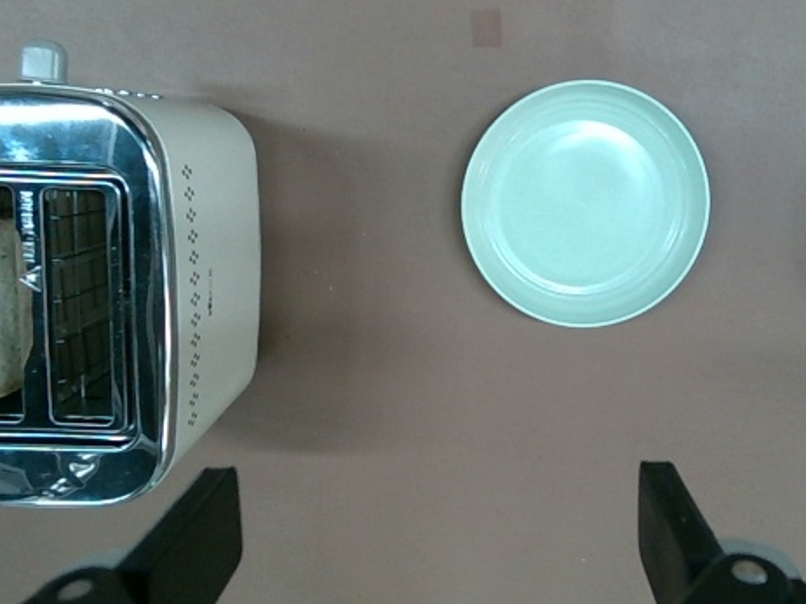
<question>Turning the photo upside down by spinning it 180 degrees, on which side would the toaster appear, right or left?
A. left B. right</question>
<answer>B</answer>
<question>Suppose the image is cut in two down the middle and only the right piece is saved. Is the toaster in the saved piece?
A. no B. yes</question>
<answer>A</answer>
